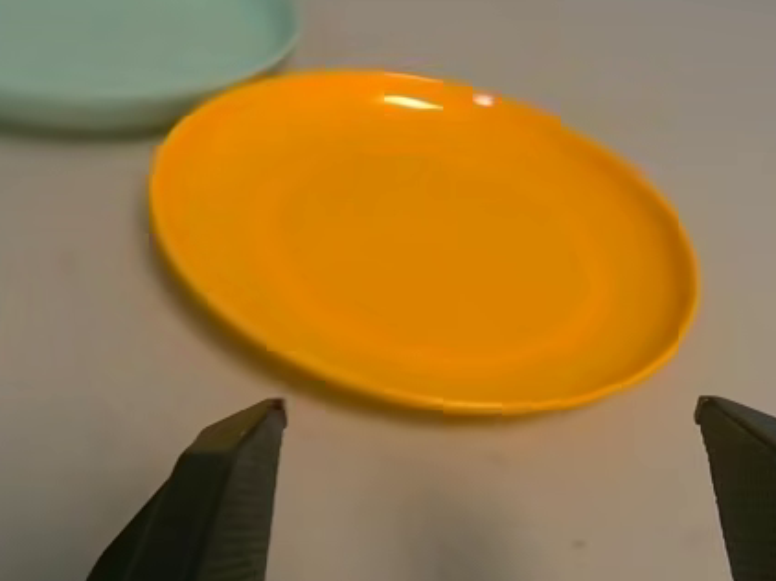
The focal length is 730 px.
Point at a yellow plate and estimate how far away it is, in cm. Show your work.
Position in the image: (420, 232)
Edges: (149, 176), (693, 312)
Span in the image = √((693 − 149)² + (312 − 176)²) = 561 px
True span ≈ 18.8 cm
Depth = focal length × true span / span in the image = 730 × 18.8 / 561 = 24.5 cm
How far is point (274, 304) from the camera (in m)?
0.229
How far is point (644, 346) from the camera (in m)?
0.241
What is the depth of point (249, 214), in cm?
25.2
